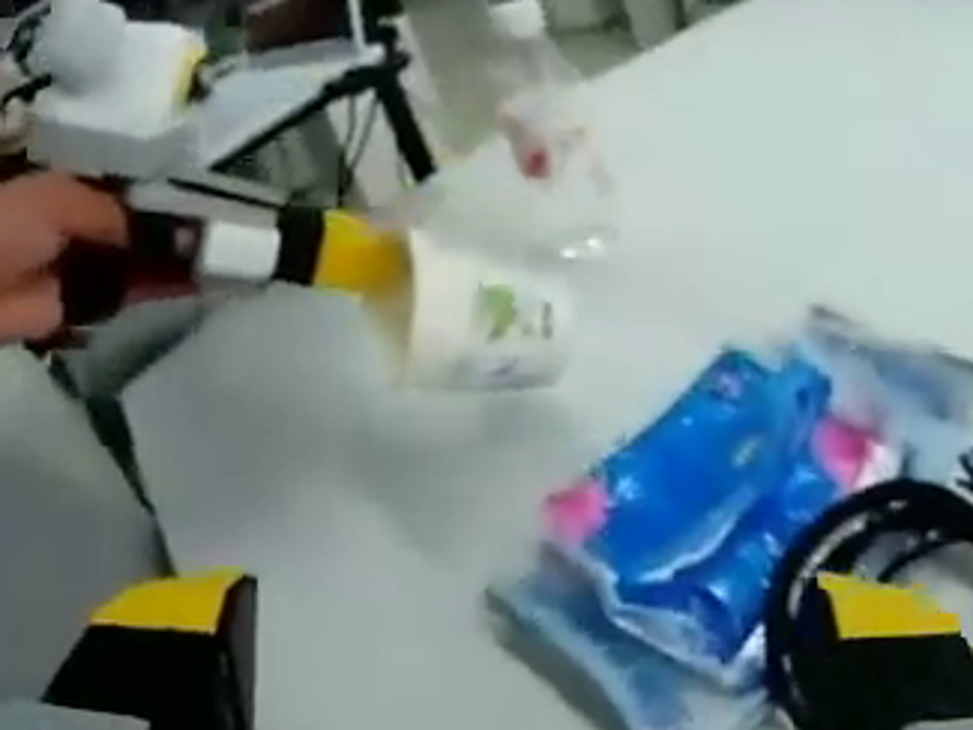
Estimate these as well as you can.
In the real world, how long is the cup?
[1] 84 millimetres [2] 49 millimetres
[1]

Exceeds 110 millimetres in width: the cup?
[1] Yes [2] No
[2]

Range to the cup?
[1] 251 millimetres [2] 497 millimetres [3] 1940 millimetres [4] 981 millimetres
[1]

